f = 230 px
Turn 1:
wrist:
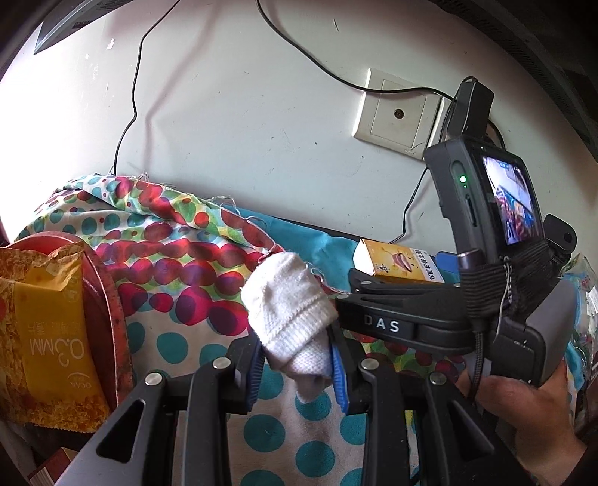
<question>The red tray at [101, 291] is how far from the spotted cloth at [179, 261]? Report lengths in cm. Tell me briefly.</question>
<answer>approx 8.4cm</answer>
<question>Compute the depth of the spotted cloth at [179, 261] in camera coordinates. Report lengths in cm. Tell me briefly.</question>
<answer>19.1cm.</answer>
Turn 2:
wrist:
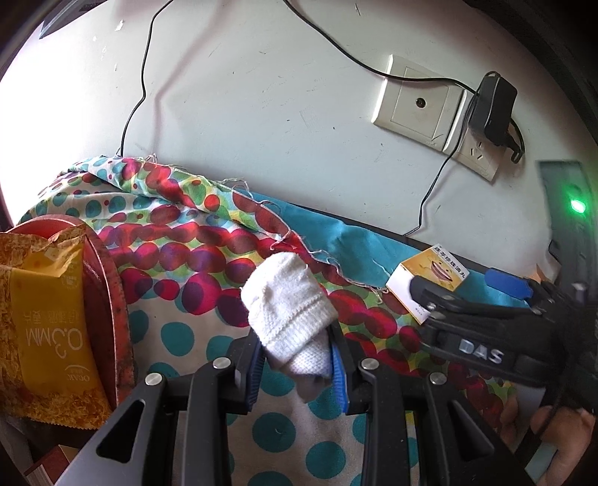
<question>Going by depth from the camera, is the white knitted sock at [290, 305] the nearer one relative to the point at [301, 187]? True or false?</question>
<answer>True.</answer>
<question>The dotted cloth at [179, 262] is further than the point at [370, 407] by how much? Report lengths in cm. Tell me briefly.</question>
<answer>Approximately 10.8cm.</answer>
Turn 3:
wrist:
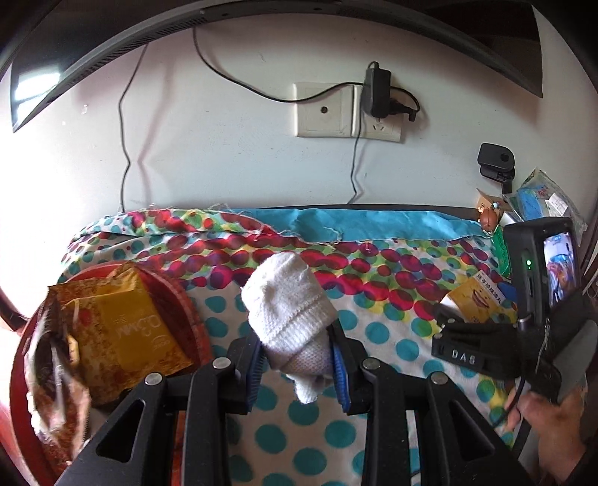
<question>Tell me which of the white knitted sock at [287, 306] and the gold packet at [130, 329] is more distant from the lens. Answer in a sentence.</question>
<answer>I think the gold packet.</answer>
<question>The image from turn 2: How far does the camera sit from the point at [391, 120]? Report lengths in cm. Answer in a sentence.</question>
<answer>The camera is 18.7cm from the point at [391, 120].</answer>
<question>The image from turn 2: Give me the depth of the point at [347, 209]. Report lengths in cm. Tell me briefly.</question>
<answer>Roughly 27.1cm.</answer>
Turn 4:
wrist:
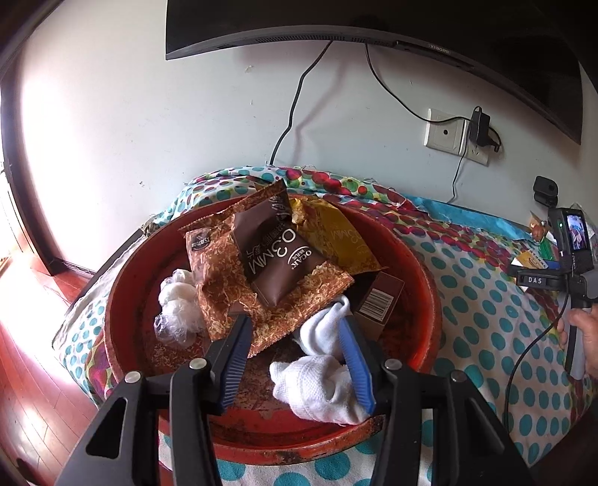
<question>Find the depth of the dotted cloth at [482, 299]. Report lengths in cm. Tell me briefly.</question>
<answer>Maybe 21.7cm.</answer>
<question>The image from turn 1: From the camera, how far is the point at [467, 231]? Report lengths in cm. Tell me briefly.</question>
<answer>Somewhere near 7.8cm.</answer>
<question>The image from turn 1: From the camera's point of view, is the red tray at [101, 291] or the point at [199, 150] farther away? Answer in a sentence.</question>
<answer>The point at [199, 150] is deeper.</answer>
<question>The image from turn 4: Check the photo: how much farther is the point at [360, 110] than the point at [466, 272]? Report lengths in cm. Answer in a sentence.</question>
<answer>That's about 11.1cm.</answer>
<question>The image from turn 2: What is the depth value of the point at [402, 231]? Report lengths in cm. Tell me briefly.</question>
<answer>Approximately 27.6cm.</answer>
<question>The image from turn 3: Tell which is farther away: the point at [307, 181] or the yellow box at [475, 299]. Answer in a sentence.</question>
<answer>The point at [307, 181] lies farther out.</answer>
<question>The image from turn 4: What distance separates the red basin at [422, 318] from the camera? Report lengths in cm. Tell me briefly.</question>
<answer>Roughly 18.1cm from the viewpoint.</answer>
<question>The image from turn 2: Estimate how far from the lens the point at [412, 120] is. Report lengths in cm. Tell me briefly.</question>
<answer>18.0cm from the camera.</answer>
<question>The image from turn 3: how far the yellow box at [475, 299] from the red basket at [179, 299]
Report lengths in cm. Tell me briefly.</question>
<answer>Around 29.4cm, point to point.</answer>
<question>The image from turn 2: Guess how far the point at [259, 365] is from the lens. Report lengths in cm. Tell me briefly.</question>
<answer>8.5cm from the camera.</answer>
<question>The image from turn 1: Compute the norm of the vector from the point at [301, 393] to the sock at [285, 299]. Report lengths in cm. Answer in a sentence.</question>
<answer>I'd say 5.0cm.</answer>
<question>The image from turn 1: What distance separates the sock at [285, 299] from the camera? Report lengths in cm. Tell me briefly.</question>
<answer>Close to 9.7cm.</answer>
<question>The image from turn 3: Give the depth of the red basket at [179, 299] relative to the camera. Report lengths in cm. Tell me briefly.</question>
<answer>19.2cm, roughly.</answer>
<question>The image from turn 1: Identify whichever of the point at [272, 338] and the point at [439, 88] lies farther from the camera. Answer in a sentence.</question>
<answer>The point at [439, 88] is further.</answer>
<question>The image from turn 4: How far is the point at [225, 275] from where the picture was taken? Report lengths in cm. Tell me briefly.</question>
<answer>Depth: 17.2cm.</answer>
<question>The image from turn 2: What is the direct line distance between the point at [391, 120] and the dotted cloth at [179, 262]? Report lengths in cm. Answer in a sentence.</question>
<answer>They're about 23.8cm apart.</answer>
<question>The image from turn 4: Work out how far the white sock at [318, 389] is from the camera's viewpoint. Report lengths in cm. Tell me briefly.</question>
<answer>Maybe 10.8cm.</answer>
